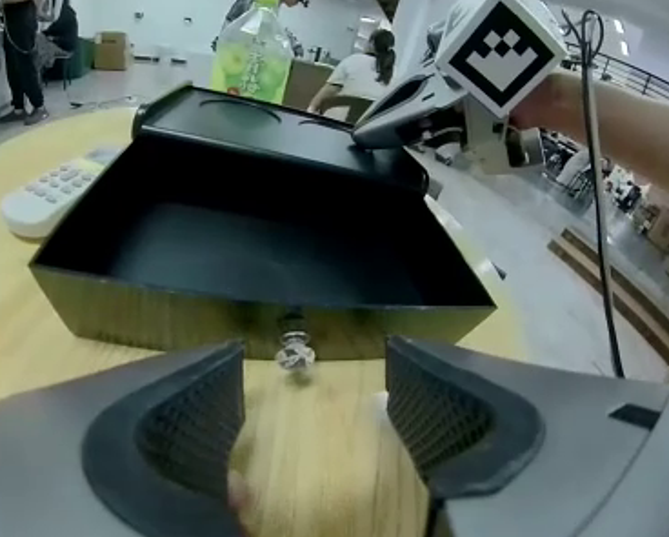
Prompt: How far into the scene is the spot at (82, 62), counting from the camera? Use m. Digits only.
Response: 2.24

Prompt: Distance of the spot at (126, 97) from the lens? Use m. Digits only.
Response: 2.20

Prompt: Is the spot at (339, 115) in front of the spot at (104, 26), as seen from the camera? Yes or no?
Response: Yes.

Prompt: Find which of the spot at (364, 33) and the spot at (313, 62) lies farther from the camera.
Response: spot at (364, 33)

